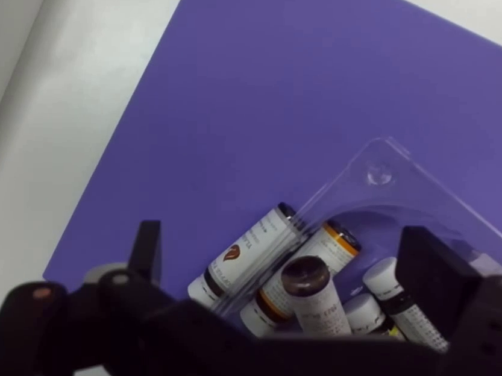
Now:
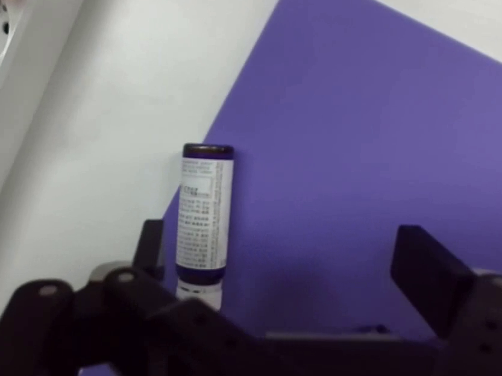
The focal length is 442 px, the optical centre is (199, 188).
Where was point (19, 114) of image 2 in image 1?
[12, 36]
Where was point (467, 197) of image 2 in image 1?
[354, 101]
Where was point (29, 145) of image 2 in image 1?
[22, 65]
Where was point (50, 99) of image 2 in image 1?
[39, 29]
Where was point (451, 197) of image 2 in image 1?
[341, 101]
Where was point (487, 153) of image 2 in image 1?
[371, 65]
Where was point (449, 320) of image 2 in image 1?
on the gripper
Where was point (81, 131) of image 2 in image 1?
[61, 53]
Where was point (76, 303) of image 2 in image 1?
on the gripper
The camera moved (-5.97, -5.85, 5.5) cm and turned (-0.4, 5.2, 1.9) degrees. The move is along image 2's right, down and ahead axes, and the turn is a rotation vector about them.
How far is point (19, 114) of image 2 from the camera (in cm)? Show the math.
Match in image 1: (12, 36)
Lens distortion: small
Without the rotation = (12, 36) rotated by (0.4, -5.2, -1.9) degrees = (-43, 33)
Shift in y = 33 - 114 = -81 px
Pixels from centre = 33 - 188 = -155 px
Depth = (focal length * move down - pixels from centre * move ahead) / shift = (442 * (-5.85) - (-155) * 5.5) / (-81) = (-2585.7 - (-852.5)) / (-81) = -1733.2 / (-81) = 21.4 cm
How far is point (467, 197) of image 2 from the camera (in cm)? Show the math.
Match in image 1: (354, 101)
Lens distortion: small
Without the rotation = (354, 101) rotated by (0.4, -5.2, -1.9) degrees = (308, 96)
Shift in x = 308 - 467 = -159 px
Pixels from centre = 308 - 199 = 109 px
Depth = (focal length * move right - pixels from centre * move ahead) / shift = (442 * (-5.97) - 109 * 5.5) / (-159) = (-2638.74 - 599.5) / (-159) = -3238.24 / (-159) = 20.4 cm
